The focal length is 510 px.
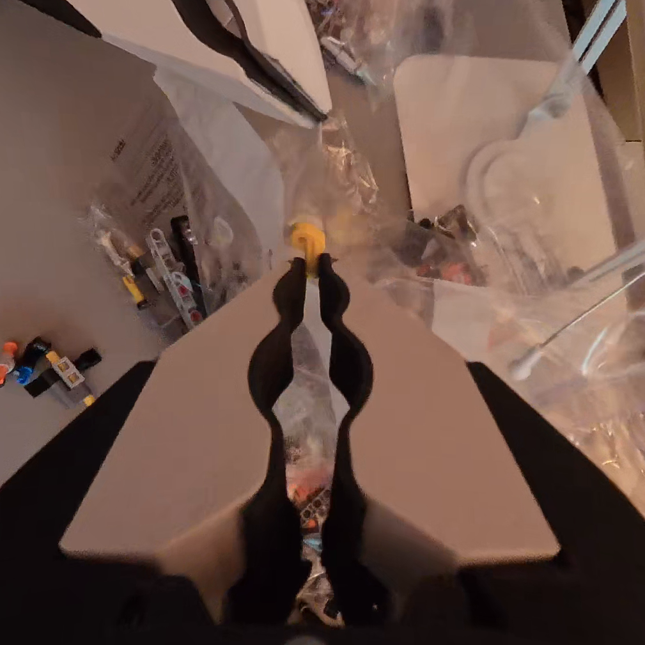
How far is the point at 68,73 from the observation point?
0.311 meters

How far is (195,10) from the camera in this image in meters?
0.137

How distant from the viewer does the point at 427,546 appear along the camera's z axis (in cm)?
6.6

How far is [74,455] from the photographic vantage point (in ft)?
0.247

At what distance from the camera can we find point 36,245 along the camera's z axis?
0.292m

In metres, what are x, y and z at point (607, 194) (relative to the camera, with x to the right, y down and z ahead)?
(0.227, -0.102, 0.415)

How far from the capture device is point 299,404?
302 mm

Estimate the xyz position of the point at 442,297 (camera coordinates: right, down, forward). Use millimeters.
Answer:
(75, -16, 323)

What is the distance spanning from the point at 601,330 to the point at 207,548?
32.2cm

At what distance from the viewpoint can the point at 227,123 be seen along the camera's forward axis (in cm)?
20.1

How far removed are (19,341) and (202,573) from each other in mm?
264

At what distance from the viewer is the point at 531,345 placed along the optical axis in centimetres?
32.4

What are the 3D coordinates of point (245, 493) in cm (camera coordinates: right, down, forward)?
(-1.1, 2.3, 7.1)

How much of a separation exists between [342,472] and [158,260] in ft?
0.808

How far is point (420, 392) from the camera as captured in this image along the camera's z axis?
0.089 meters
